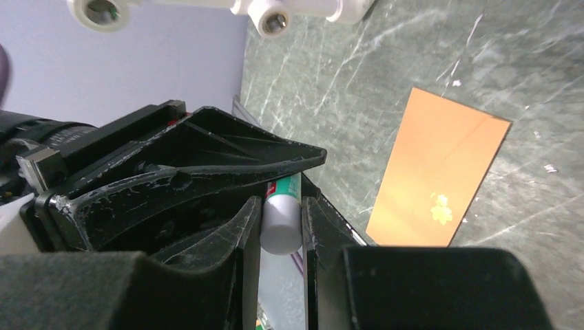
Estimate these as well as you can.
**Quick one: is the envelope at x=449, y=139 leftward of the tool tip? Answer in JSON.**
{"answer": false}

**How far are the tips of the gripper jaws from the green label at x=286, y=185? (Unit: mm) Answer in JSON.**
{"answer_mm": 8}

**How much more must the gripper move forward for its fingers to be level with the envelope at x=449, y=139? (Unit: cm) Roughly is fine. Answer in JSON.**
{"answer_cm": 14}

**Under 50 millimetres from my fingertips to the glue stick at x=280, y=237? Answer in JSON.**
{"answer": true}

